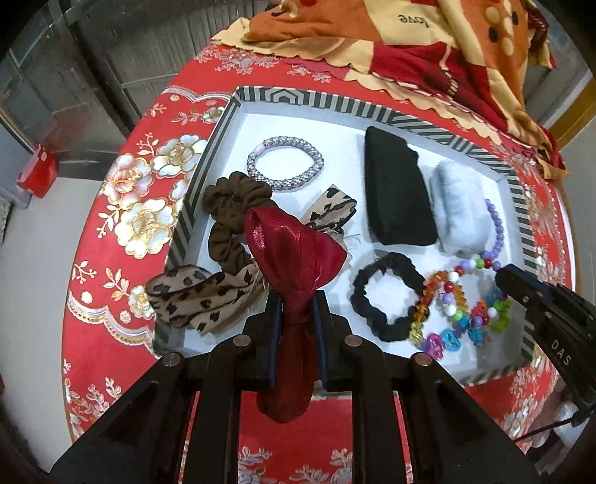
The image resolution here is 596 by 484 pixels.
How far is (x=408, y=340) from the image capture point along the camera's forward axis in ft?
0.499

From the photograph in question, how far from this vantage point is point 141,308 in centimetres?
15.2

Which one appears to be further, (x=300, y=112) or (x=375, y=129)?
(x=300, y=112)

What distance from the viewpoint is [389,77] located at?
0.791ft

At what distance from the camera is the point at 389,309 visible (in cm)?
15.9

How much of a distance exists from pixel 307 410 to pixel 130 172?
0.264 m

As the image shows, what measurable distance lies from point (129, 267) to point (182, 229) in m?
0.076

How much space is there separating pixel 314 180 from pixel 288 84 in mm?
151

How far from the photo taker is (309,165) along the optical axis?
0.189 m

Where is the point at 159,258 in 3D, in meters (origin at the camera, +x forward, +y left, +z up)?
(0.165, 0.111, -0.013)

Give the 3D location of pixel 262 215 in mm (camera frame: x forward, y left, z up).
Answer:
(100, 15, 12)

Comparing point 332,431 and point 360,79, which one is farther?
point 360,79

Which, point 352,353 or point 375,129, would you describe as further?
point 375,129

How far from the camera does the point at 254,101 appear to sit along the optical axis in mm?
189

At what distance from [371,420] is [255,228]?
88 millimetres

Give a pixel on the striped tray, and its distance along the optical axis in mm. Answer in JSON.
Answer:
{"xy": [238, 112], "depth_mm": 190}

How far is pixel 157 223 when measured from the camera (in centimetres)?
17.3

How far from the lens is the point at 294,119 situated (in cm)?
20.4
